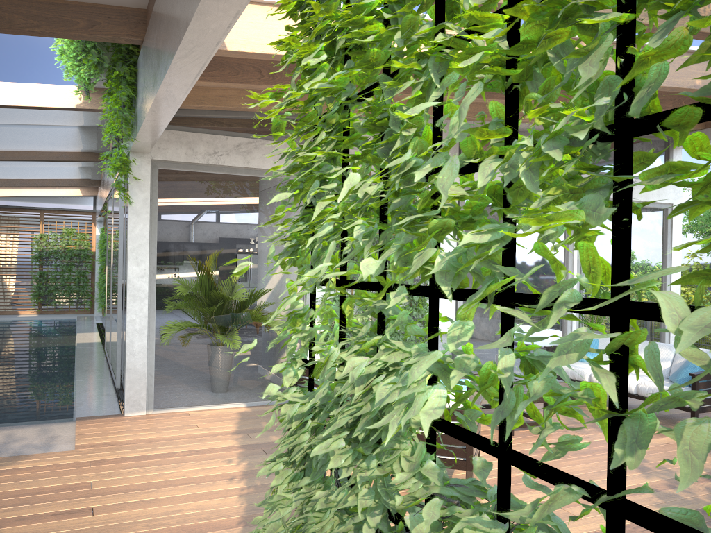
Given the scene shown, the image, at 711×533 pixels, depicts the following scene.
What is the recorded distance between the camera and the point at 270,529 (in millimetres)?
1527

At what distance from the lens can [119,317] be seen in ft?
25.5

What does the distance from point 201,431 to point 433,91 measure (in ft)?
17.6

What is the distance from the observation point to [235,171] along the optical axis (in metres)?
6.76

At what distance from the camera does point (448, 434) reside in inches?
40.3

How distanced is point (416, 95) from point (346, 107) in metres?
0.40

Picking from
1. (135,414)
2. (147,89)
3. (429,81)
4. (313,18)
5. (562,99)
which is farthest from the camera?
(562,99)

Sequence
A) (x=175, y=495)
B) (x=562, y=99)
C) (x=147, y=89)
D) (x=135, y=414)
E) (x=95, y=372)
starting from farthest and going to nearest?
(x=95, y=372)
(x=562, y=99)
(x=135, y=414)
(x=147, y=89)
(x=175, y=495)

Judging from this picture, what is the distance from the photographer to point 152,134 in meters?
5.44

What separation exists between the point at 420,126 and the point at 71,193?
18.0m

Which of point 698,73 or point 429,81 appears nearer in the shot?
point 429,81

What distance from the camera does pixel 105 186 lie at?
1172 centimetres

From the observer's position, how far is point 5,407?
6.96 m

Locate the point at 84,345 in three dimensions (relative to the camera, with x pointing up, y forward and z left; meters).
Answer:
(-1.50, 11.70, 5.15)

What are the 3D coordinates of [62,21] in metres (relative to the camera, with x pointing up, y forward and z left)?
(1.92, 4.83, 2.29)

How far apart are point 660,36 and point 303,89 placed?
822mm

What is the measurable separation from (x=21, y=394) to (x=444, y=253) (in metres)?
8.06

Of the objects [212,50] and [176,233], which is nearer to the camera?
[212,50]

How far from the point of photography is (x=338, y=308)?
1.70 meters

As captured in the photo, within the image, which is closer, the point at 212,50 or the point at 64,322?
the point at 212,50

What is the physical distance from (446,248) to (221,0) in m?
5.65

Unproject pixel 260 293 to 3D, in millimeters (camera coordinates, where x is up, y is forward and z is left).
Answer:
(-301, 6932, 1067)

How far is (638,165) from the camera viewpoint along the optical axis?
715 millimetres
